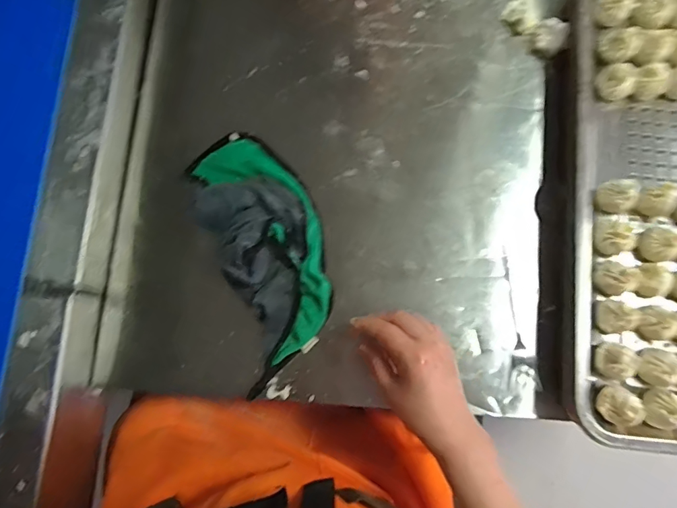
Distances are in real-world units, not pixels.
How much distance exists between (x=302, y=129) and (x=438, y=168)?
0.591 feet

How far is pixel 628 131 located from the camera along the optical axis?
515 mm

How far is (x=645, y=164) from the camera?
0.509m

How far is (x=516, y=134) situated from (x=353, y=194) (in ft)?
0.726

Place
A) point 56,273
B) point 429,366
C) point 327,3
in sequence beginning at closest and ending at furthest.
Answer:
point 429,366, point 56,273, point 327,3

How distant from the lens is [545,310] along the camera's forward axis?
50.9 centimetres

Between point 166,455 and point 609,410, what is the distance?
19.19 inches

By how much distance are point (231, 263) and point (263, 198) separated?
0.085 m

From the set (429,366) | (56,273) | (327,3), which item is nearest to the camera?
(429,366)

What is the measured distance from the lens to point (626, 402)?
0.425 meters

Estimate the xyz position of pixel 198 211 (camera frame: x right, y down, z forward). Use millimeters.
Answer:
(-159, -48, 513)

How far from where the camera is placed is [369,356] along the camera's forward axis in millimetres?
437

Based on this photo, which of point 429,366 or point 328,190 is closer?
point 429,366

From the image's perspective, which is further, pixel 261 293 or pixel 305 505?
pixel 261 293

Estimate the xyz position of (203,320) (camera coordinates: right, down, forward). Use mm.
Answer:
(-155, 76, 518)

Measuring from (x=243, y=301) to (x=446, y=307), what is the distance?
0.237 metres

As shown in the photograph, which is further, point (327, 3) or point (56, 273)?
point (327, 3)

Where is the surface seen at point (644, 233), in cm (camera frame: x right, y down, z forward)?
(33.9, -2.3, 47.7)

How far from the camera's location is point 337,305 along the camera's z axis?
522 millimetres

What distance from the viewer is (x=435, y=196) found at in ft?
1.799

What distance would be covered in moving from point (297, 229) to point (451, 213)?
19.2 cm

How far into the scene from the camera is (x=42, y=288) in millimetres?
482

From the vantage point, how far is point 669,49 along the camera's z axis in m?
0.499
